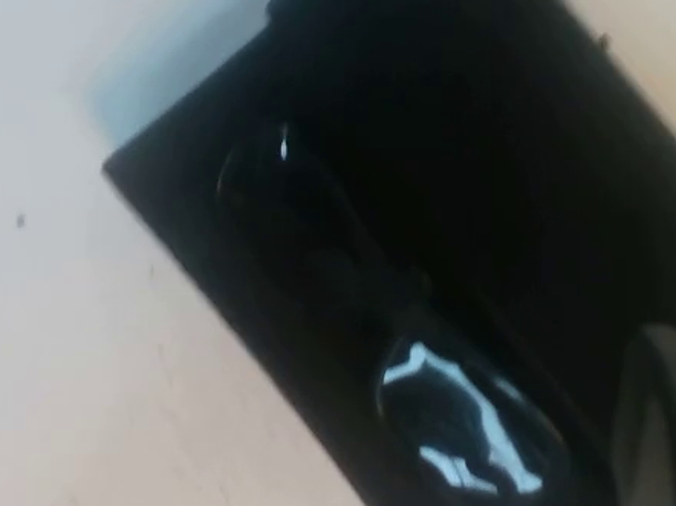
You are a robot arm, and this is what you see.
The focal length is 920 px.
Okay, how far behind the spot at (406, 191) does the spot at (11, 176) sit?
about 45 millimeters
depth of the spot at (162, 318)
about 310 millimeters
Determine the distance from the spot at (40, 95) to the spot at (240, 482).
about 150 millimeters
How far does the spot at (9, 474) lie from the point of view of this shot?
about 313 millimeters
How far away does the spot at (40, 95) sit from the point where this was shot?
about 324 millimeters
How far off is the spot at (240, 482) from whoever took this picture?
about 304 millimeters
